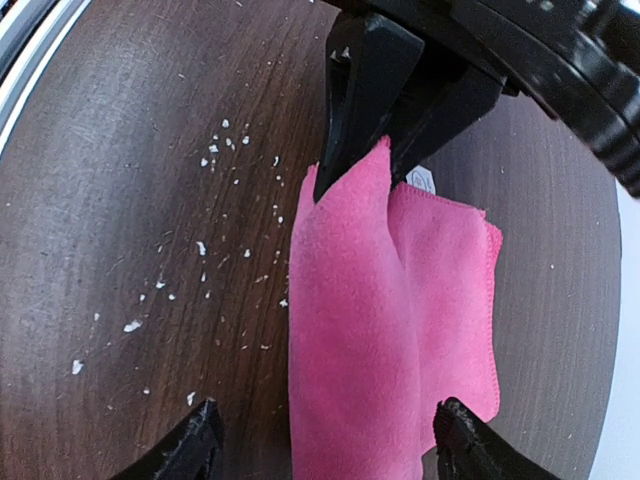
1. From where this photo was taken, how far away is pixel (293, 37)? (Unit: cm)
18.0
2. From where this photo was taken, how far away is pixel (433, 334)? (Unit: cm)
18.4
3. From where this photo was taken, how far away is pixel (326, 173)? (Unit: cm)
13.0
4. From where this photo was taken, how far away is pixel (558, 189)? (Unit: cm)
30.5
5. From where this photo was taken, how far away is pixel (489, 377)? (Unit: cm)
20.3
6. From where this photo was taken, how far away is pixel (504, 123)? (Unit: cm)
26.9
